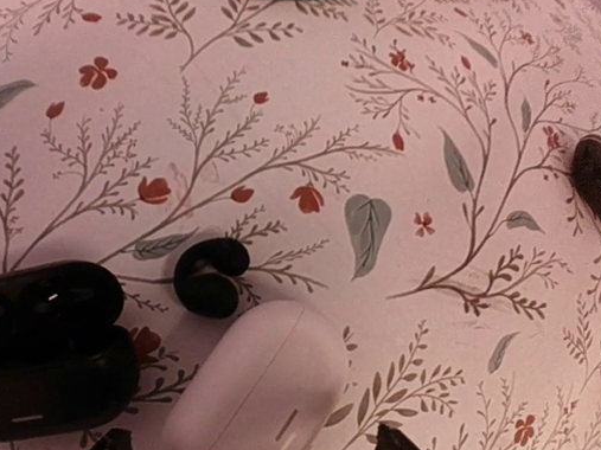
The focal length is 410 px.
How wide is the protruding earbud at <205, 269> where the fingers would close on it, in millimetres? 18 millimetres.
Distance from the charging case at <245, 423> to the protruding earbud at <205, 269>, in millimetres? 50 millimetres.
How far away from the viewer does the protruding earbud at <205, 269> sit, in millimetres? 127 millimetres.
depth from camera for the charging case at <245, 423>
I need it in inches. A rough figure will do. 4 inches.
